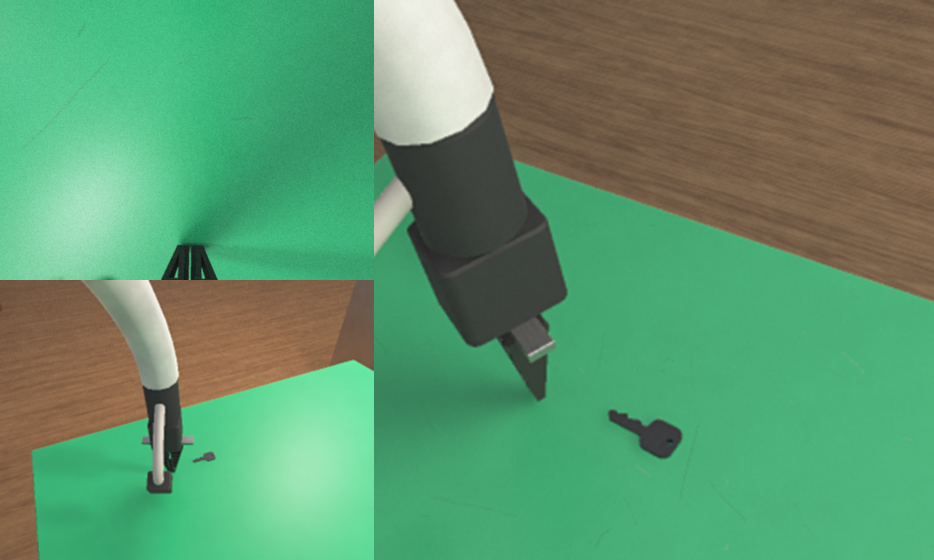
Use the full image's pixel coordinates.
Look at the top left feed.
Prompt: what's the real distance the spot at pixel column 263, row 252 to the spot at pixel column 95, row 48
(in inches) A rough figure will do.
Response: About 4 inches, straight-line.

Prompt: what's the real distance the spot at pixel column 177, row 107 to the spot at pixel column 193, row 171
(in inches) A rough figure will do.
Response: About 1 inch, straight-line.

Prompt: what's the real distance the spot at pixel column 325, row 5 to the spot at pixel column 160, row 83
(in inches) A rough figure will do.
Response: About 2 inches, straight-line.

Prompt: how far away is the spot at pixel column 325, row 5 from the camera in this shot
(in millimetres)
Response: It's roughly 69 millimetres from the lens.

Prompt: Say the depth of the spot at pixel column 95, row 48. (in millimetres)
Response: Approximately 77 millimetres.

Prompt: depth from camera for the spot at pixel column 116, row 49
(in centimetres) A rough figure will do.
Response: It's 8 centimetres away.

